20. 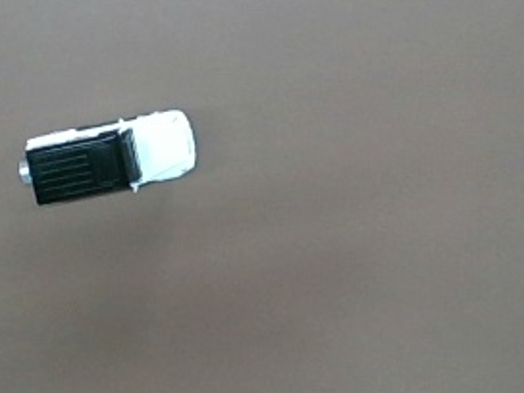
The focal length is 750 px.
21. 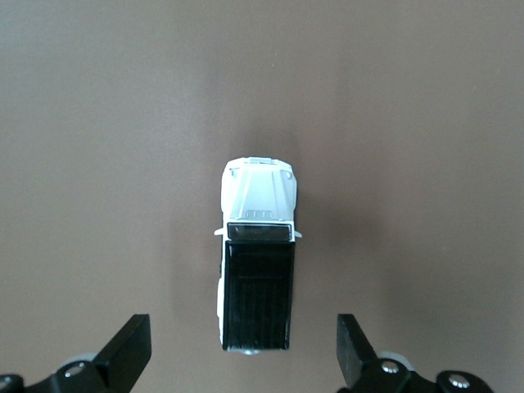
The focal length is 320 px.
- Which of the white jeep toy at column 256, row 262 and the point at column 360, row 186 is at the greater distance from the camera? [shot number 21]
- The farther one is the point at column 360, row 186.
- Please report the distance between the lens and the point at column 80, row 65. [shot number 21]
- 0.218 m, roughly.
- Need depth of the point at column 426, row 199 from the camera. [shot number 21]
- Depth: 0.248 m.
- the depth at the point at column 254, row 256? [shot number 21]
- Around 0.195 m.
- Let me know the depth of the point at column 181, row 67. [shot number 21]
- Somewhere near 0.224 m.
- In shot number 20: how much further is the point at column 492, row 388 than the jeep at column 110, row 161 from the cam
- 0.116 m.
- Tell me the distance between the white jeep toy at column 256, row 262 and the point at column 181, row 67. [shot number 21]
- They're about 0.146 m apart.
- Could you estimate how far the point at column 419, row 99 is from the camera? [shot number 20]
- That's 0.599 m.
